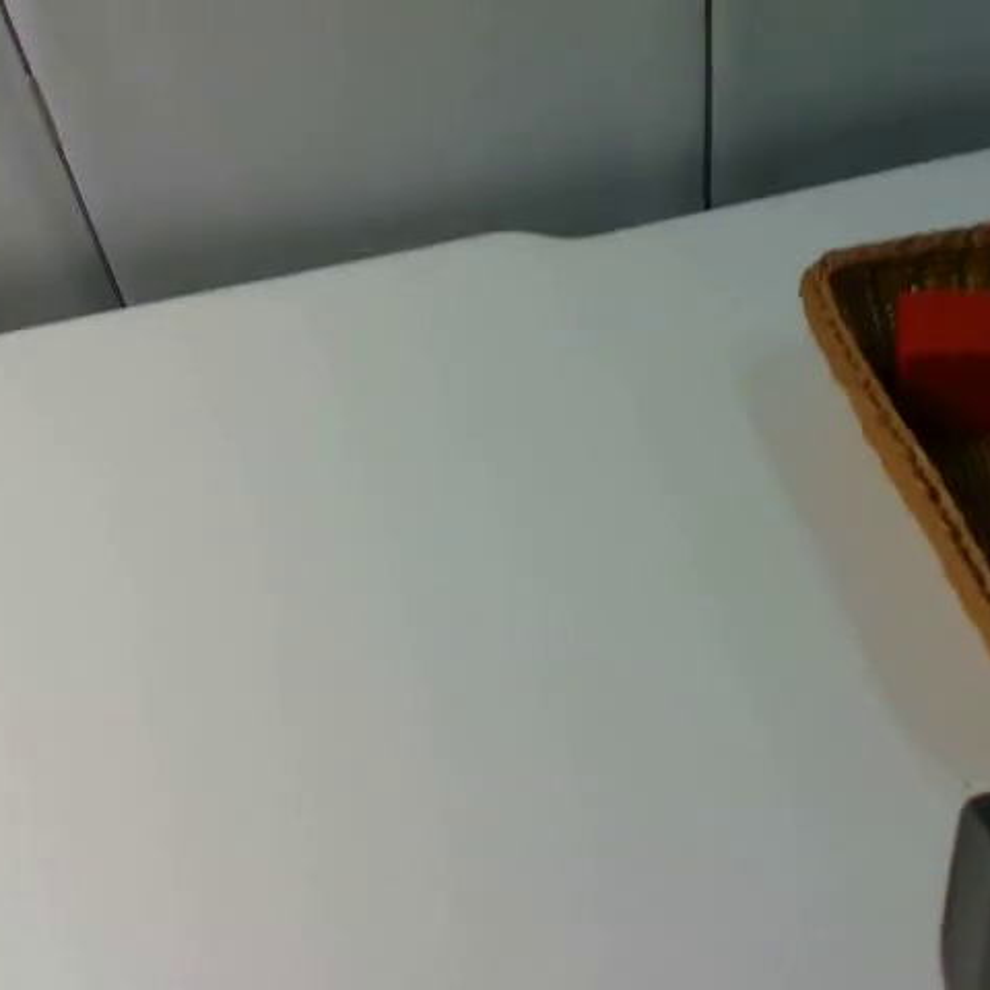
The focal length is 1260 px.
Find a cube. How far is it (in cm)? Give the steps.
Location: (955, 357)
Endpoints: (955, 291), (955, 432)
Apparent span = 432 - 291 = 141 px
Physical span ~ 6.8 cm
Depth = focal length * physical span / apparent span = 1260 * 6.8 / 141 = 60.8 cm
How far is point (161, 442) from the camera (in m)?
0.670
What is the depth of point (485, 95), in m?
0.771
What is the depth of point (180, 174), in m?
0.755
